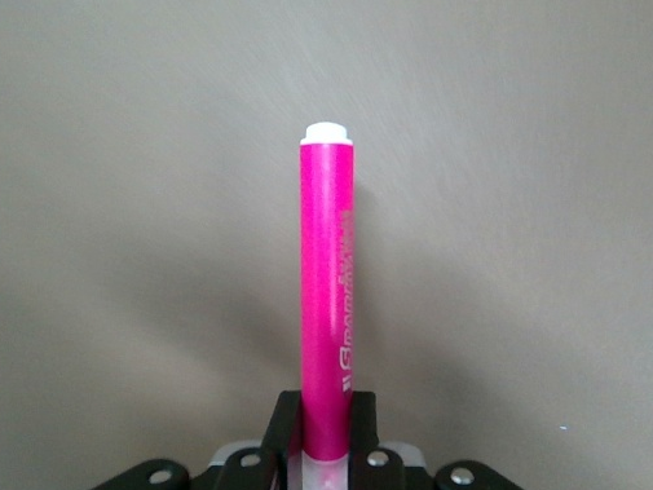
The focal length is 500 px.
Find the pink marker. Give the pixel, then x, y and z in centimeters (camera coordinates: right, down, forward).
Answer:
(326,292), at (0.0, 1.3, 13.9)

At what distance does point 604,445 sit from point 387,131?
0.148 meters

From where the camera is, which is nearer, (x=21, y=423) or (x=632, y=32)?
(x=632, y=32)

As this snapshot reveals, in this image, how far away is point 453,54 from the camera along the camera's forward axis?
0.607ft

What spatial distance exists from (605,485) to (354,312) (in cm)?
11.9

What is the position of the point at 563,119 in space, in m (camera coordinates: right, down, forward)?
(0.089, -0.047, 0.183)

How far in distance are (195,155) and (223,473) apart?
0.121 meters

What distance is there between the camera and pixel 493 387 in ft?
0.626

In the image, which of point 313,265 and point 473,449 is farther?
point 473,449

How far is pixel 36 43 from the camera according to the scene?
0.199 meters

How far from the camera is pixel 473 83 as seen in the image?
0.185 meters

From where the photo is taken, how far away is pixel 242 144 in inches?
7.64

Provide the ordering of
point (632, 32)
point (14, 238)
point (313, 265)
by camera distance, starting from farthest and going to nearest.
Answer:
point (14, 238)
point (632, 32)
point (313, 265)

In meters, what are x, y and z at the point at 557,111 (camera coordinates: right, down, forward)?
(0.087, -0.050, 0.183)

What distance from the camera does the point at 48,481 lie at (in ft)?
0.685

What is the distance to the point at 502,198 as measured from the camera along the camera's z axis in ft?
0.612

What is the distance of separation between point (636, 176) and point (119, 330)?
0.684 ft

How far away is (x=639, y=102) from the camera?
18.0 centimetres
